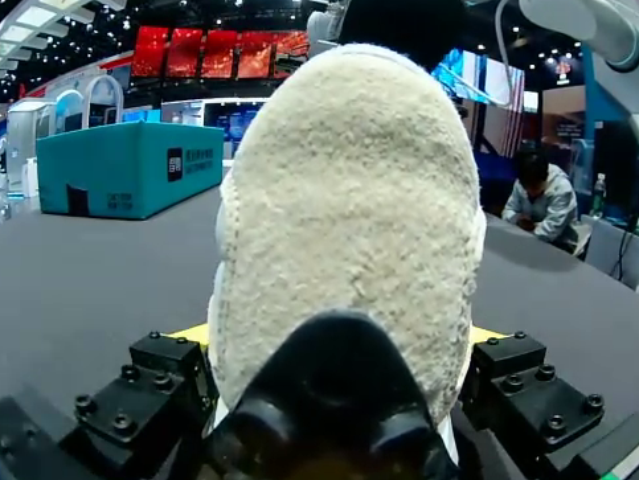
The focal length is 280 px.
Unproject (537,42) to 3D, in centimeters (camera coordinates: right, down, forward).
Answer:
(341.9, -315.7, 258.2)

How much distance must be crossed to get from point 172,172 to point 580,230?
188.7 cm

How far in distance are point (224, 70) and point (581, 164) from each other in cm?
529.5

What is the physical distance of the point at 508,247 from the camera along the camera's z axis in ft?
0.993

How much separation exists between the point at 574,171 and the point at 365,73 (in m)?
2.732

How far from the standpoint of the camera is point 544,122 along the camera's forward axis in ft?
10.062

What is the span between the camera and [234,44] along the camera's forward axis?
3.975 meters

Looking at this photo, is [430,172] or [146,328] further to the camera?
[146,328]

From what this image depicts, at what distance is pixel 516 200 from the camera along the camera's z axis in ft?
4.494

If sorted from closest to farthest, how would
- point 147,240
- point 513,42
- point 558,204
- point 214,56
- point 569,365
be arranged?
point 569,365 < point 147,240 < point 558,204 < point 513,42 < point 214,56

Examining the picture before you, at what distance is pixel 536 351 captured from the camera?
0.058 m

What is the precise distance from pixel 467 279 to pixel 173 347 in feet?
0.265

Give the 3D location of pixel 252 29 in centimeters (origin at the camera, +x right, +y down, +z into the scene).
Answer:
(-134.6, -373.7, 390.9)

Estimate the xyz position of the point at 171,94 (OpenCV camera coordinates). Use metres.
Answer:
(-2.790, -2.562, 4.090)

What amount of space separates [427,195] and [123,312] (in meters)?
0.194

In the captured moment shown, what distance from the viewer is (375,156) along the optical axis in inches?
2.30

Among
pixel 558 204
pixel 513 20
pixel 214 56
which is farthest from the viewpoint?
pixel 214 56

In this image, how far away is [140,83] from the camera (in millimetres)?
3890

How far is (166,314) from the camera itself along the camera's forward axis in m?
0.161

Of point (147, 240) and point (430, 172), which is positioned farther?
point (147, 240)

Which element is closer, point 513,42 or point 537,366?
point 537,366

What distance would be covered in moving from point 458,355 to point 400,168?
0.048 metres

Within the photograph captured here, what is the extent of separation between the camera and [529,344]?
0.062 meters
